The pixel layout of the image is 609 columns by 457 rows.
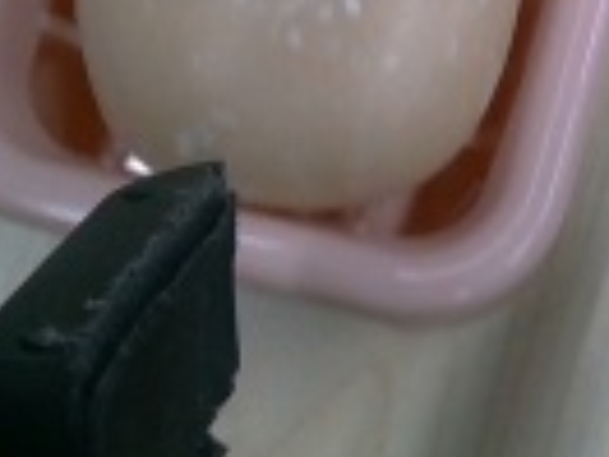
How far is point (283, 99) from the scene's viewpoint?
11.7 centimetres

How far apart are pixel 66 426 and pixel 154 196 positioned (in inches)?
1.02

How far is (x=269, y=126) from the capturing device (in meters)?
0.118

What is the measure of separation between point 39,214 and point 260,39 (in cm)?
3.8

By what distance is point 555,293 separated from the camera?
0.151m

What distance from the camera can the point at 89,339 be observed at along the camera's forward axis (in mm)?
71

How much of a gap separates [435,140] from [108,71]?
4.0cm

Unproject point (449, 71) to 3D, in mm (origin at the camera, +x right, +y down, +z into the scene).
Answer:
(17, -19, 117)

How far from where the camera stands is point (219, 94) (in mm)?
118

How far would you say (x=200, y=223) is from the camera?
88mm

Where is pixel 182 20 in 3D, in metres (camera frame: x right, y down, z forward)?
(-0.014, -0.024, 0.118)

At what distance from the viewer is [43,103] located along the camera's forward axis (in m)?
0.145

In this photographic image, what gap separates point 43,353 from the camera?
6.9cm

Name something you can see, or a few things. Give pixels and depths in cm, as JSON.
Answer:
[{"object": "pink soap dish", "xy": [597, 66], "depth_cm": 12.3}]

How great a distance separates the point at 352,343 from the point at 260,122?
1.92 inches
